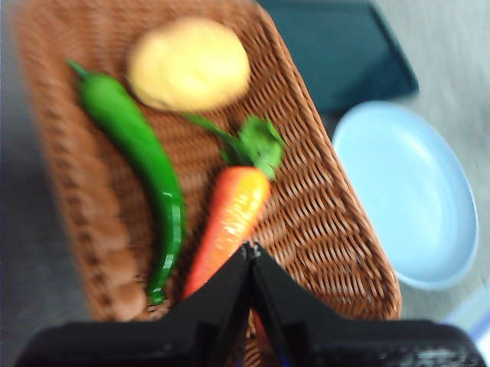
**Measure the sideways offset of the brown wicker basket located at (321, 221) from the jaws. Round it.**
right by 2 in

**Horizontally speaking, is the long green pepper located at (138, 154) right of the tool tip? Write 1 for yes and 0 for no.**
0

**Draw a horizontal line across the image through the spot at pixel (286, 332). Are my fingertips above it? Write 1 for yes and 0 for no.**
1

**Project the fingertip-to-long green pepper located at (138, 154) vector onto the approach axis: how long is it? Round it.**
about 4 in

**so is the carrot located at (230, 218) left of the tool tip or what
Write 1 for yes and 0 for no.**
1

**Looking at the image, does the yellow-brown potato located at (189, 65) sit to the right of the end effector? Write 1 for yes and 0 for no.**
0

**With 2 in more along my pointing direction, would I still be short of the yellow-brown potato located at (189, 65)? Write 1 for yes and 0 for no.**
1

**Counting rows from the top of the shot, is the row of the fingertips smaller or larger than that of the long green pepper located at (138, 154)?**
larger

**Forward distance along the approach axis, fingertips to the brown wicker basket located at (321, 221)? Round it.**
about 5 in

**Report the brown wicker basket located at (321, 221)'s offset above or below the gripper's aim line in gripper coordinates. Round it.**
down by 2 in

